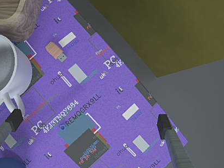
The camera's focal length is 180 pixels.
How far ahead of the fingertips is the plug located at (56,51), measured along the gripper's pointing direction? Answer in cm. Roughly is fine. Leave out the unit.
16
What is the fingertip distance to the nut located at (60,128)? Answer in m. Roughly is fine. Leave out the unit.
0.16
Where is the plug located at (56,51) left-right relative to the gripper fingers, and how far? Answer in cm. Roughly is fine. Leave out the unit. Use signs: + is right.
-8
